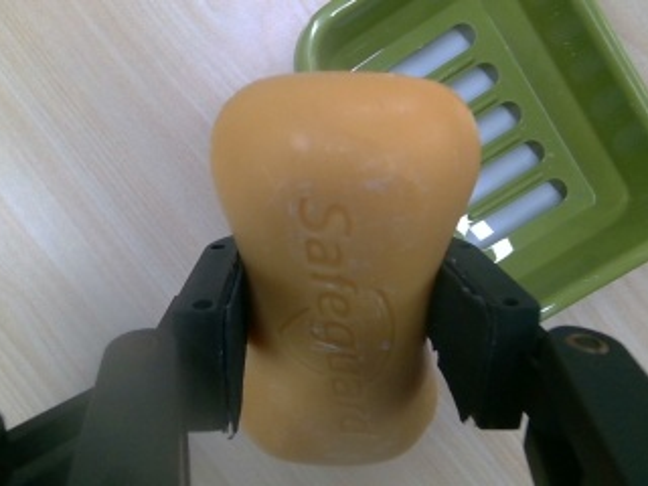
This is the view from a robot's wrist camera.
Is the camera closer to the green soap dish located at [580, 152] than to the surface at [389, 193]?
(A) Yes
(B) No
(B) No
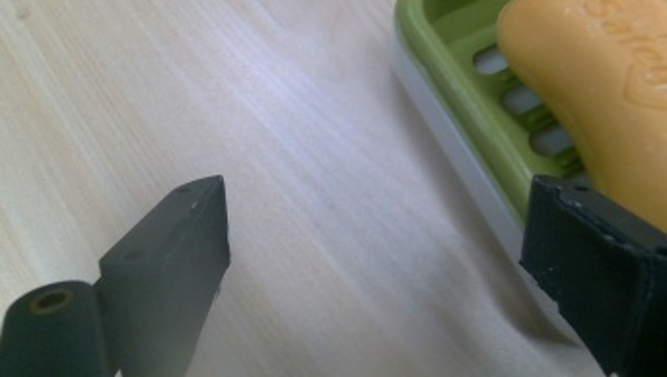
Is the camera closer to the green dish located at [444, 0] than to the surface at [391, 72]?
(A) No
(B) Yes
(B) Yes
